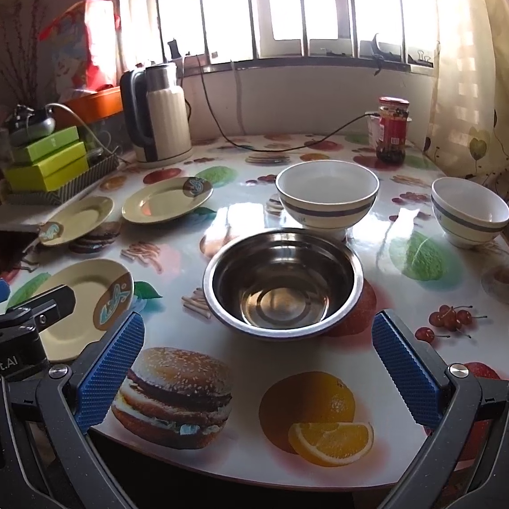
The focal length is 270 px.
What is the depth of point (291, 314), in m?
0.226
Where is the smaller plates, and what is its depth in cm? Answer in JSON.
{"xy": [76, 219], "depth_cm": 39.9}
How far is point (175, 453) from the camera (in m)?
0.129
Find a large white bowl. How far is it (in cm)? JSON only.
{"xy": [327, 193], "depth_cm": 30.8}
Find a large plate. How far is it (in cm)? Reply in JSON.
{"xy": [83, 304], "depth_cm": 24.4}
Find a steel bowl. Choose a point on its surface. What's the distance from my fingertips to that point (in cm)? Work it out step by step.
Where the fingertips would meet: at (258, 307), depth ≈ 12.9 cm
Steel bowl: at (284, 284), depth ≈ 25.5 cm
Ahead = object depth - fingertip depth = 25.5 - 12.9 = 12.6 cm
Right of the fingertips ≈ 2.5 cm
Down from the fingertips ≈ 1.3 cm
Distance = √(ahead² + right² + down²) = √(12.6² + 2.5² + 1.3²) = 12.9 cm
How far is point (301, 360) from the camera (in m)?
0.188
